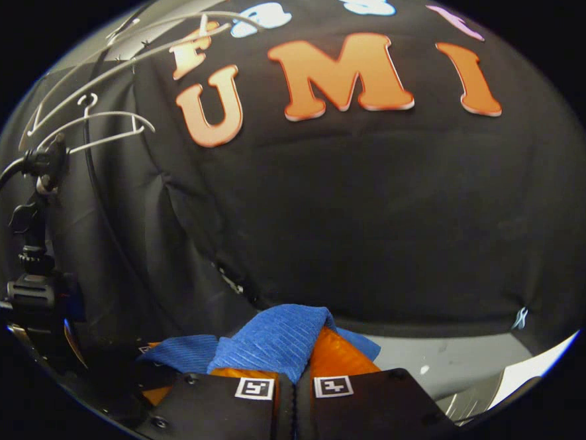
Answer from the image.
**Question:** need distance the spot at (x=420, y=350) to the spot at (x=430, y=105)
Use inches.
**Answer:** 42.7 in.

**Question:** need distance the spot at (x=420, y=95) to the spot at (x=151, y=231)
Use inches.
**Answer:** 44.5 in.

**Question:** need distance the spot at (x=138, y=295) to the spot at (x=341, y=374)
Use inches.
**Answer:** 39.0 in.

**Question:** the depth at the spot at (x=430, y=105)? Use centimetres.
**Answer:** 39.7 cm.

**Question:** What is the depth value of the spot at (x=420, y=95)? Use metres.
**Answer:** 0.391 m.

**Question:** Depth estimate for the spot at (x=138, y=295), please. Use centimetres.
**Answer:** 69.6 cm.

